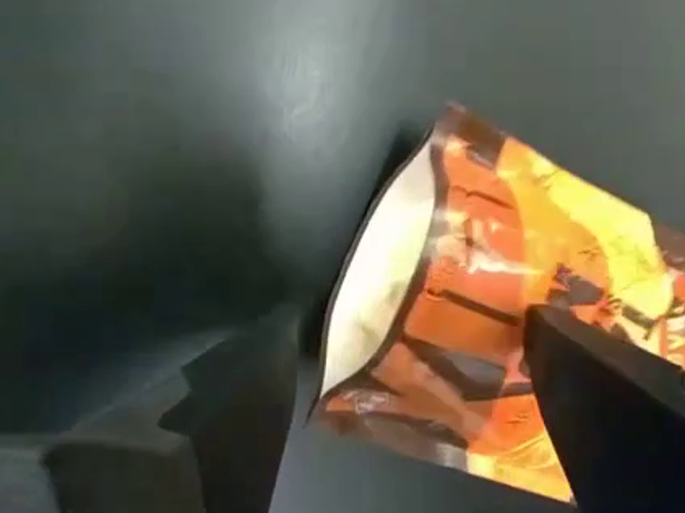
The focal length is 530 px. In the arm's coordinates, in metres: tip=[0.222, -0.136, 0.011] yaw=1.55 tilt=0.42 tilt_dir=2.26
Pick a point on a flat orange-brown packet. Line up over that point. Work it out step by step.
Flat orange-brown packet: at (476, 286)
Going straight down, the gripper lands at: (415, 325)
Offset right in the picture: about 0.010 m
Offset up in the picture: about 0.009 m
Picture right, in the arm's axes = (cos(yaw), sin(yaw)) = (cos(1.55), sin(1.55)) = (0.021, 1.000)
Picture up, in the arm's axes = (-sin(yaw), cos(yaw)) = (-1.000, 0.021)
Move = offset right * picture right + offset up * picture up = 0.010 * (0.021, 1.000) + 0.009 * (-1.000, 0.021) = (-0.009, 0.010) m
New position = tip + move = (0.222, -0.136) + (-0.009, 0.010) = (0.213, -0.126) m
Length of the move = sqrt((-0.009)^2 + 0.010^2) = 0.013 m
Lined up before moving (within 0.02 m)? 0.013 < 0.02, so yes
